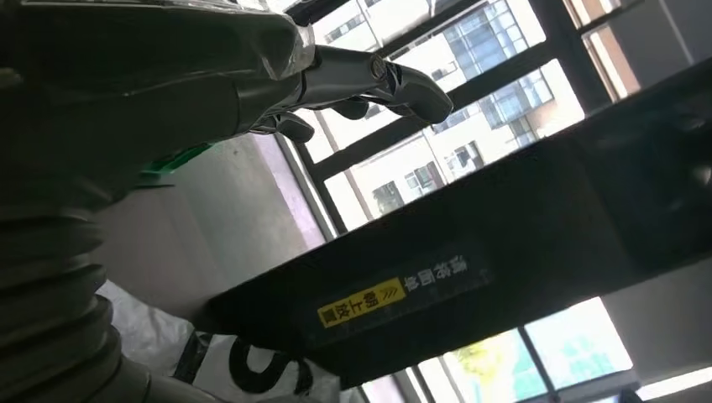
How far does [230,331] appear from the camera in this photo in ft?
0.96

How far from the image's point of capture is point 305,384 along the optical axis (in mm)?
267
